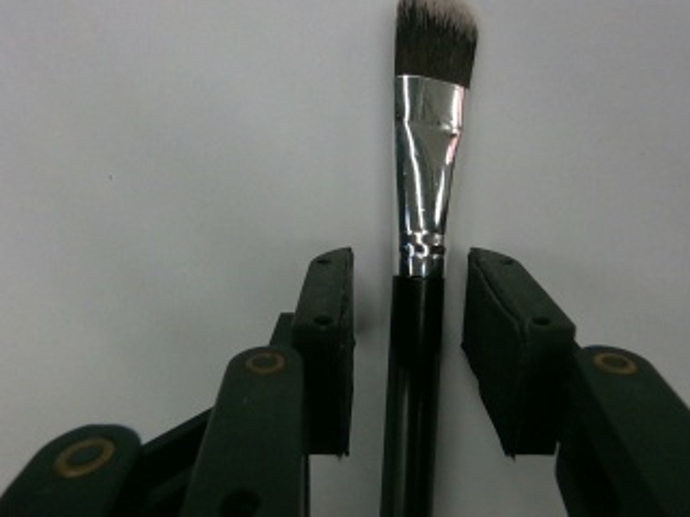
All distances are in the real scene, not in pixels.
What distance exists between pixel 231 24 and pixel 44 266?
7.7 cm

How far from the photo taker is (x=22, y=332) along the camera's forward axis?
12.2 cm

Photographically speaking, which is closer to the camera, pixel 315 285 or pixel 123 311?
pixel 315 285

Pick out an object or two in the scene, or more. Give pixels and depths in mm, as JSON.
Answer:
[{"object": "make-up brush", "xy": [430, 138], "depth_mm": 91}]

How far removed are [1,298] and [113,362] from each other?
0.109 feet

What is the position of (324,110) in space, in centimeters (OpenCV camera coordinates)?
(-0.5, -3.6, 11.5)

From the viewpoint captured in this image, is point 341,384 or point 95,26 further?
point 95,26

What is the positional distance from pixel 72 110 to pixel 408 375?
105 mm

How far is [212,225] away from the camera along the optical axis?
0.12m

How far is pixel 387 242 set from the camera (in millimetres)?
112

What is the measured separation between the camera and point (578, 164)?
10.9 centimetres

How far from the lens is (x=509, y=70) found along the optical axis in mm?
111

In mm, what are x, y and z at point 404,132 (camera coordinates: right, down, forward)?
(12, -25, 92)

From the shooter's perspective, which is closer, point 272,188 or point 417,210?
point 417,210

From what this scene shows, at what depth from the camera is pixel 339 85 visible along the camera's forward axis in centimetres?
11.5

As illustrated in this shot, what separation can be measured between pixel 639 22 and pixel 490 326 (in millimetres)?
88

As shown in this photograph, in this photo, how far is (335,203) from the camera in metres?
0.11

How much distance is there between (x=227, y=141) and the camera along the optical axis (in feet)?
0.39
